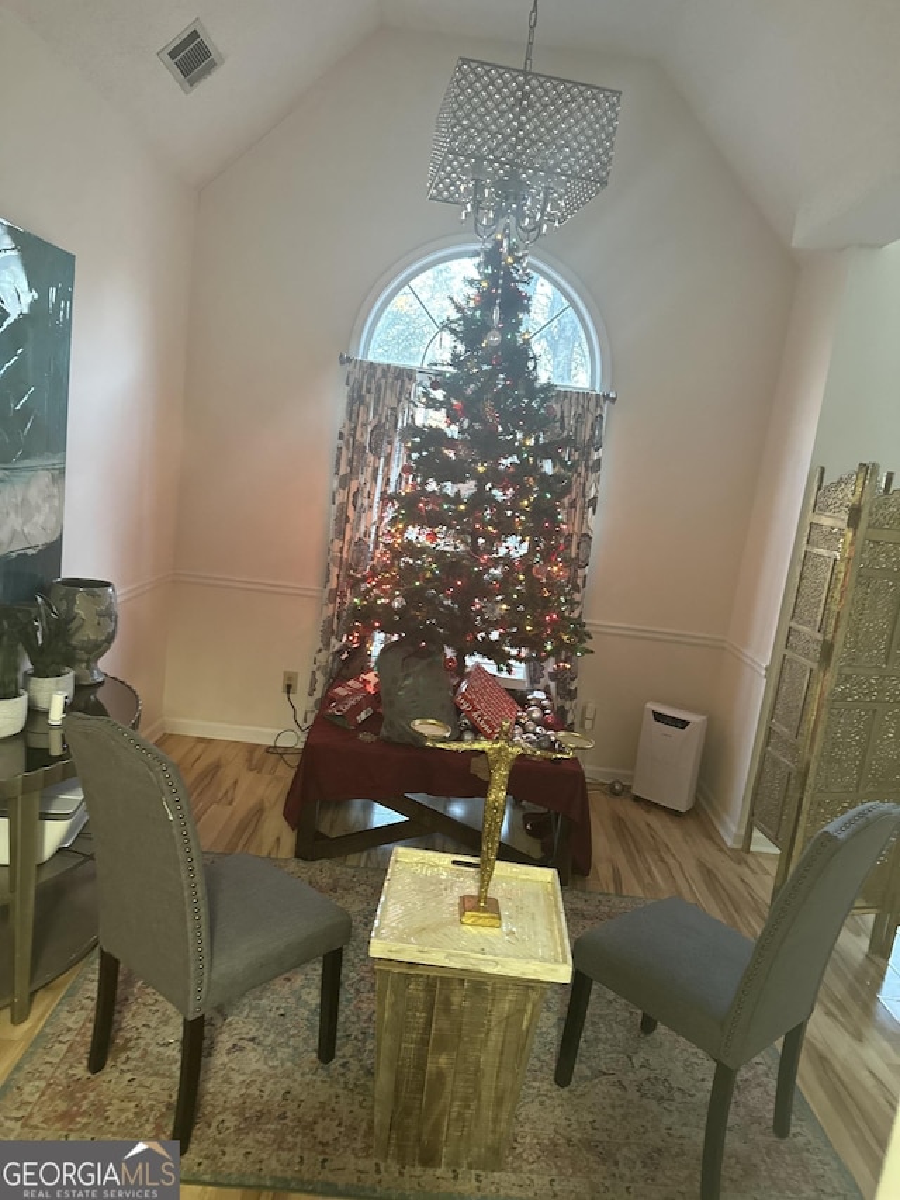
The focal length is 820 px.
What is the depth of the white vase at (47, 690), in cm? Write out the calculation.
Opposite edges: (26, 688), (74, 688)
Actual size ≈ 14.7 cm
Size in the image = 74 - 26 = 48 px
Depth = focal length · actual size / size in the image = 820 · 14.7 / 48 = 251.1 cm
